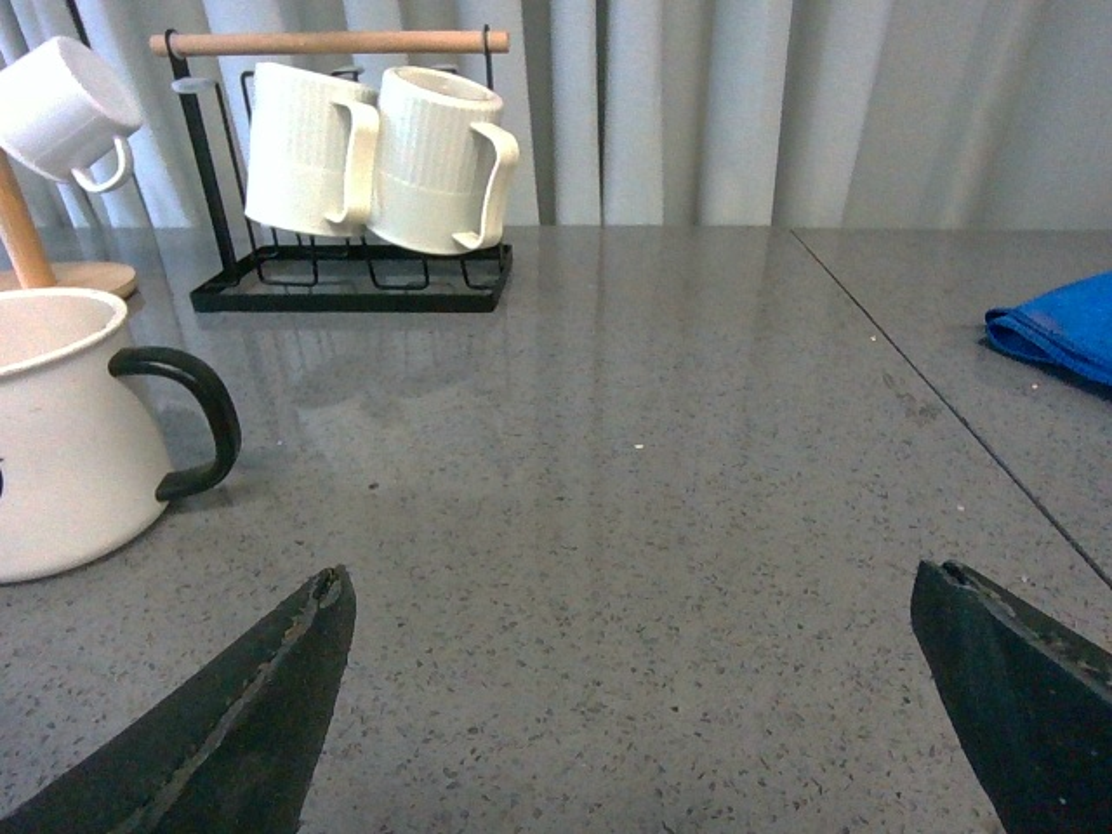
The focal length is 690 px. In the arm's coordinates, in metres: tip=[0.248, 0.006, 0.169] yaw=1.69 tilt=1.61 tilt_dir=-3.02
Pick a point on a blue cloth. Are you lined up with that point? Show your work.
Blue cloth: at (1060, 320)
Where the gripper would land if it went straight down: below the image
Gap right in the image ≈ 0.286 m
Gap up in the image ≈ 0.308 m
Image right, in the arm's axes = (cos(yaw), sin(yaw)) = (cos(1.69), sin(1.69)) = (-0.119, 0.993)
Image up, in the arm's axes = (-sin(yaw), cos(yaw)) = (-0.993, -0.119)
Move = gap right × image right + gap up × image up = 0.286 × (-0.119, 0.993) + 0.308 × (-0.993, -0.119) = (-0.340, 0.247) m
Target = tip + move = (0.248, 0.006) + (-0.340, 0.247) = (-0.092, 0.253) m
Length of the move = √((-0.340)² + 0.247²) = 0.420 m
Lined up (within 0.02 m)? 0.420 ≥ 0.02, so no
